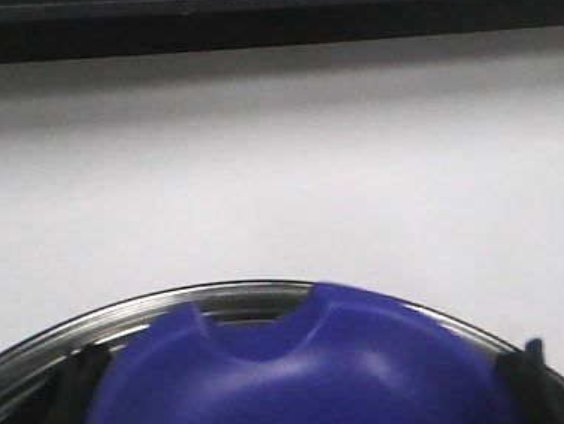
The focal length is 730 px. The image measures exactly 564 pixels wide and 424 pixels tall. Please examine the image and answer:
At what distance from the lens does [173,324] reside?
4.14 inches

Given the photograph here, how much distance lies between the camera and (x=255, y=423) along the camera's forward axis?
0.330ft

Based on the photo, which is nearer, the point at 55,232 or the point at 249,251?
the point at 55,232

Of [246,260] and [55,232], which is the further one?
[246,260]

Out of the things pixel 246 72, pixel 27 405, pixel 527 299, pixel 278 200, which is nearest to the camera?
pixel 27 405

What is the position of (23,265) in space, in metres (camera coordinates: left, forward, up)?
(0.133, 0.386, -0.027)

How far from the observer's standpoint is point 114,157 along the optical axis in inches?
14.93

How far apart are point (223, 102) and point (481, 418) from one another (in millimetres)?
302

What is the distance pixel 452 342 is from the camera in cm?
10.6

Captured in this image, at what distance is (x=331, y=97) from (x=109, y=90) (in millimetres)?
117

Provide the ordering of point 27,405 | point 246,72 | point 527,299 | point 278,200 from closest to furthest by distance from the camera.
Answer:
point 27,405, point 246,72, point 278,200, point 527,299

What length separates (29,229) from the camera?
0.380 meters

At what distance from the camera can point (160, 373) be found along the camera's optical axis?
10.1 centimetres

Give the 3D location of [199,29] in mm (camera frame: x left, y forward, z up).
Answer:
(34, 304, 76)

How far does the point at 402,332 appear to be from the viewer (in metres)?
0.107

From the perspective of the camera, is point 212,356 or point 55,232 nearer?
point 212,356

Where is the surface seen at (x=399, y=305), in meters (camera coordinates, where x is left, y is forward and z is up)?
(-0.018, 0.110, -0.014)

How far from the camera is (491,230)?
1.483ft

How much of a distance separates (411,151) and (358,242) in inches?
2.42

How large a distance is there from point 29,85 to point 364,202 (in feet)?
0.623

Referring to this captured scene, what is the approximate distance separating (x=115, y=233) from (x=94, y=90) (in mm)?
76

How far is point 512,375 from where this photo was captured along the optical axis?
0.104m

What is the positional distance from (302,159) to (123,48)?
0.439 ft
